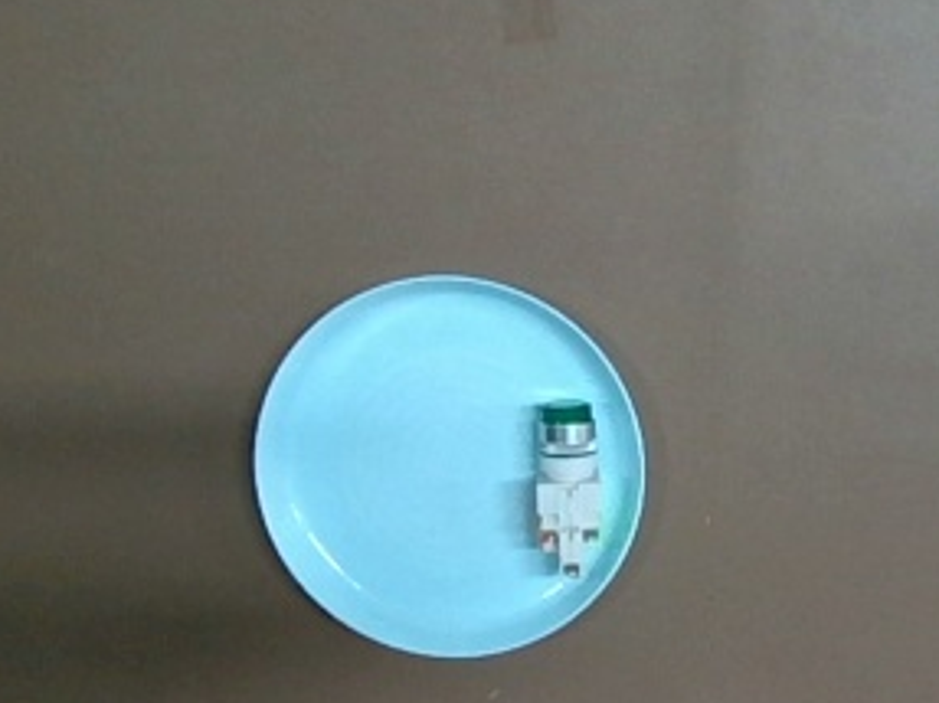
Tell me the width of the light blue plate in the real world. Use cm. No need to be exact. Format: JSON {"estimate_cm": 18}
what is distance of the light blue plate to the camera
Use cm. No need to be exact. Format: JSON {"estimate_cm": 61}
